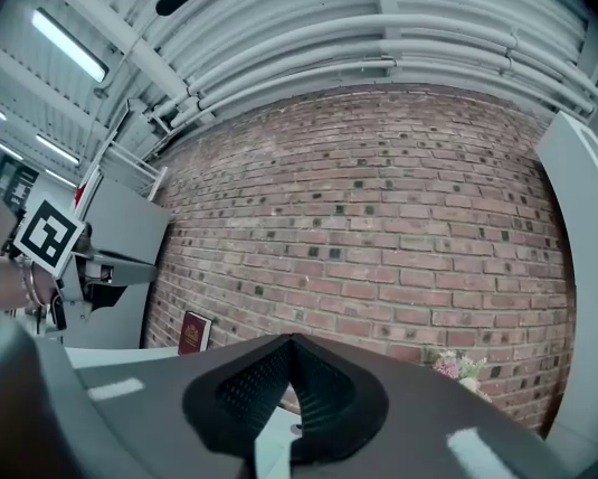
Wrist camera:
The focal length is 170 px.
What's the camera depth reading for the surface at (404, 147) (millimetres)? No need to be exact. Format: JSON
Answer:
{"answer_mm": 622}
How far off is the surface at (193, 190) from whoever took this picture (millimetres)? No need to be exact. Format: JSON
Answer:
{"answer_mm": 1046}
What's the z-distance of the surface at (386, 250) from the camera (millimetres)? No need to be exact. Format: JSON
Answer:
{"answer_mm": 519}
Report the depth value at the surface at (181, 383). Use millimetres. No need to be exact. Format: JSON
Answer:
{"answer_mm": 41}
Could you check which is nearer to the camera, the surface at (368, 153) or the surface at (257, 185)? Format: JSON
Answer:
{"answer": "surface at (368, 153)"}
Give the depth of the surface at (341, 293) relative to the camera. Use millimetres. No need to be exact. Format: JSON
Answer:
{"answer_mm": 520}
